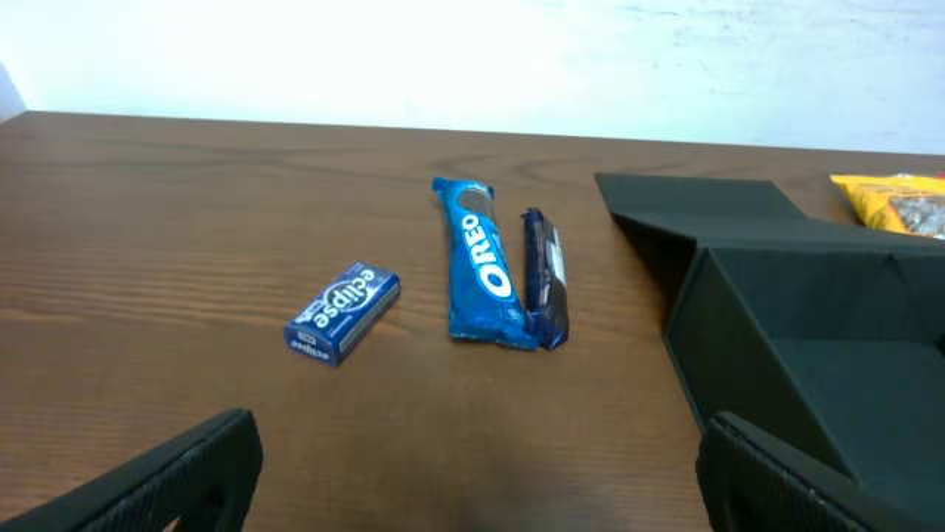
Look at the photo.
Q1. Does shifting the gripper leftward increase its distance from the small blue Eclipse gum packet at 327,330? Return a boolean.
A1. false

Q2. In the photo, is the blue Oreo packet at 488,315 further right or further left than the small blue Eclipse gum packet at 327,330?
A2. right

Q3. i'm wondering: would 4 in forward leave the fingertips short of the blue Oreo packet at 488,315? Return a boolean.
A3. true

Q4. Determine whether a 5.2 in forward translation of the gripper leaves the fingertips short of the point level with the small blue Eclipse gum packet at 327,330. Return a boolean.
A4. true

